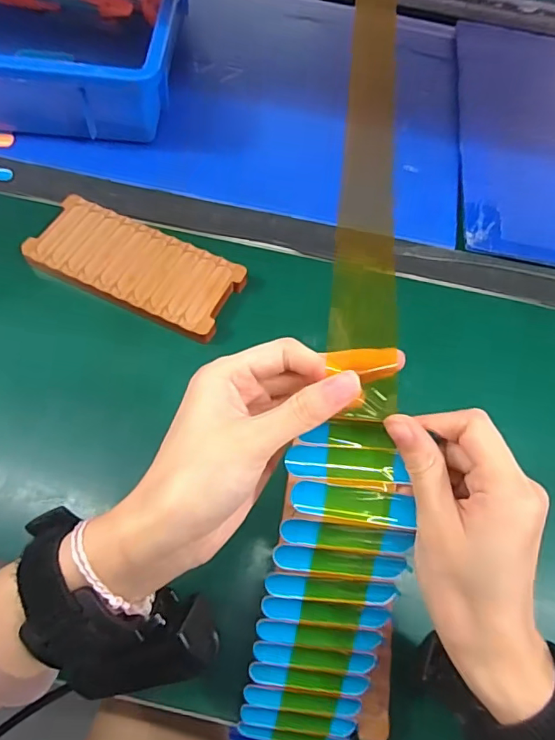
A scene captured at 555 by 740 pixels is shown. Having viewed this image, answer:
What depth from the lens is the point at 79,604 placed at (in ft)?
0.650

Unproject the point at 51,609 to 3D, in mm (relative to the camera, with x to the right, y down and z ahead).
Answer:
(-91, 97, 197)

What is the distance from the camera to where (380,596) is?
234 mm

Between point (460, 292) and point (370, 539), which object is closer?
point (370, 539)

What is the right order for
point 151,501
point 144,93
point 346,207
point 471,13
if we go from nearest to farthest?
1. point 151,501
2. point 346,207
3. point 144,93
4. point 471,13

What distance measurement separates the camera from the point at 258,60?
0.563 meters

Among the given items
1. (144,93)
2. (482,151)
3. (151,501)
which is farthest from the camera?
(482,151)

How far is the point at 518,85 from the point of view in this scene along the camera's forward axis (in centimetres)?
57.9

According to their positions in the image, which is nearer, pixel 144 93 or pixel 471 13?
pixel 144 93

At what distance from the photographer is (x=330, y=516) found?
21.3 cm

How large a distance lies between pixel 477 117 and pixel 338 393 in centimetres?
49.0

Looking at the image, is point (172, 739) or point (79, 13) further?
point (79, 13)

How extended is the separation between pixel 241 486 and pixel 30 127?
46.2 cm

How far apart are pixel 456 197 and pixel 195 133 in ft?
0.894

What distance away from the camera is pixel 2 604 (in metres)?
0.211

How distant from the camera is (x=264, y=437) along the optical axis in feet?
0.647

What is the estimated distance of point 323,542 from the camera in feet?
0.716

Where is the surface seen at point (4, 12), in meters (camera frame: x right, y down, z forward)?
(-0.319, -0.418, 0.570)

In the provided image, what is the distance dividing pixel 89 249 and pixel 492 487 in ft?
1.185

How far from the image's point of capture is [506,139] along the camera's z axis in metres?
0.540

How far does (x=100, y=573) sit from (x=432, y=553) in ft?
0.446

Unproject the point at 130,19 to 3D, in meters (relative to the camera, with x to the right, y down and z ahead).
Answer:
(-0.172, -0.410, 0.571)

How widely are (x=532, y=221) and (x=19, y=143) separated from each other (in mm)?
510
